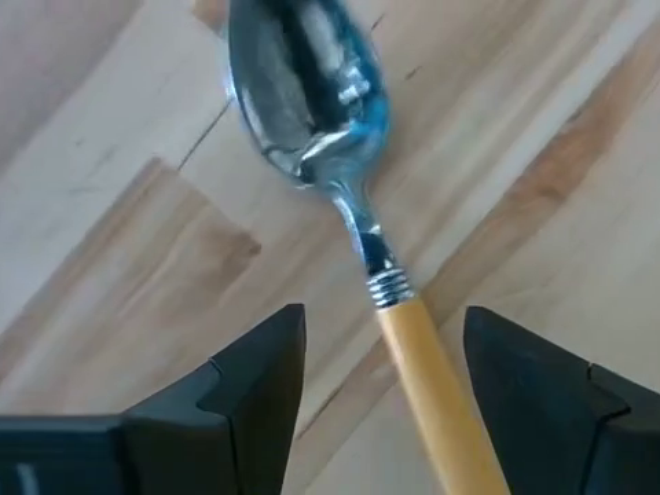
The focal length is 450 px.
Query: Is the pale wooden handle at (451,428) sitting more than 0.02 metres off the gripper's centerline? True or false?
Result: True
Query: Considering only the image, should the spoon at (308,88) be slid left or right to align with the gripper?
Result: right
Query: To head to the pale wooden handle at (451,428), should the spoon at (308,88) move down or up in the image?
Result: down
